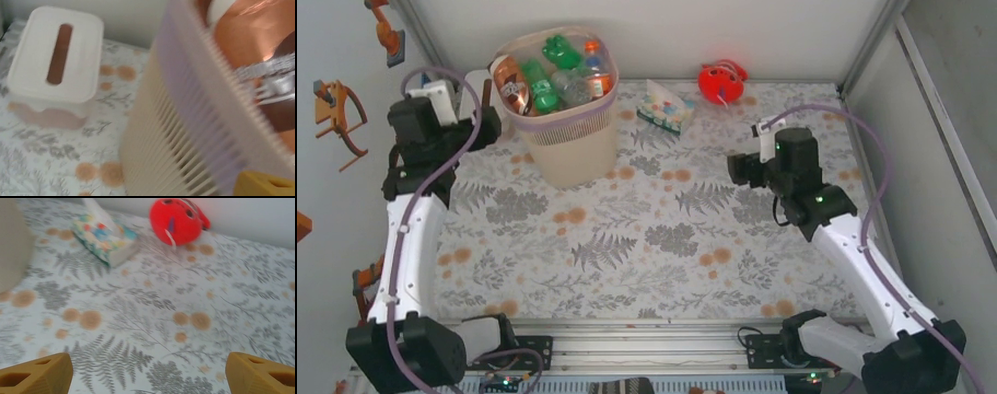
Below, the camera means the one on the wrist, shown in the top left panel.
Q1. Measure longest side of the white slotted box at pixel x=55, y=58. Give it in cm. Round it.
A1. I'd say 21cm.

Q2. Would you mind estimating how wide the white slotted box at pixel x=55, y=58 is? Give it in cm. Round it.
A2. About 12cm, judging by the image.

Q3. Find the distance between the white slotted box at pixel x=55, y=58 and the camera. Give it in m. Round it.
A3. Estimated at 0.40m.

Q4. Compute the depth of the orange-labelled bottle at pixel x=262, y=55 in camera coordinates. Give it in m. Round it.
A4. I'd estimate 0.13m.

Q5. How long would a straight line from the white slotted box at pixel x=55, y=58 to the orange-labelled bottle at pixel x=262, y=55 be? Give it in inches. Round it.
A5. Roughly 12in.

